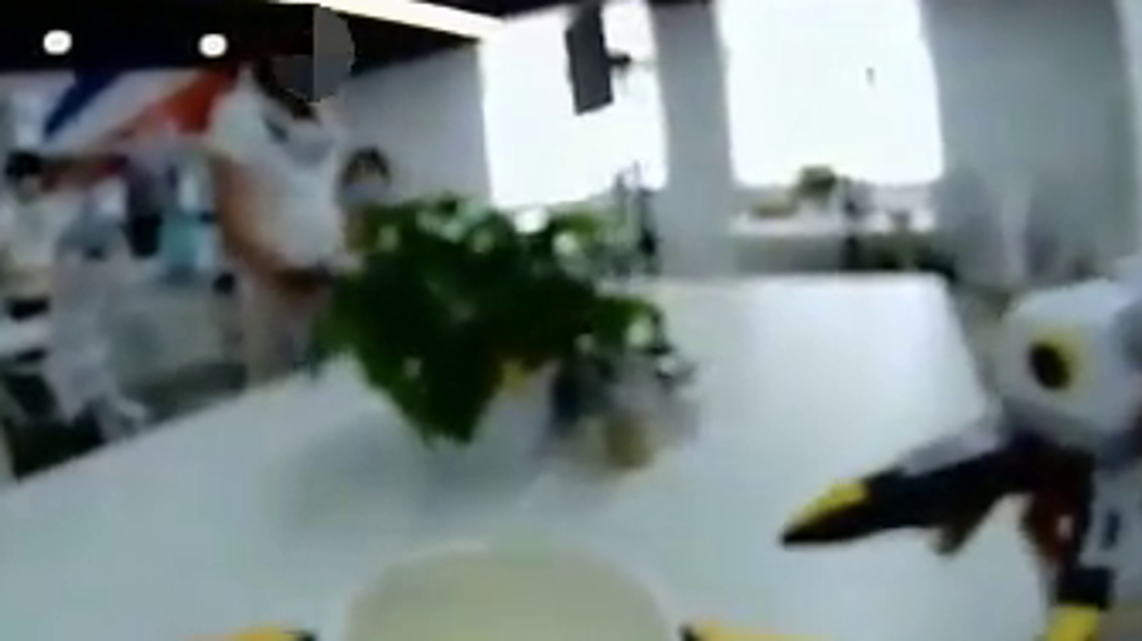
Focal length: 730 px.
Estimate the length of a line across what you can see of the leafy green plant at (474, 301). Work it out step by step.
Real size ≈ 33.1 cm
Opposite edges: (350, 357), (611, 240)
Size in pixels = sqrt((611 - 350)^2 + (357 - 240)^2) = 286 px
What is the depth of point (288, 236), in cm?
155.2
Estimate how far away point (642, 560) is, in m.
0.582
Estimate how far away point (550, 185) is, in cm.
594.7
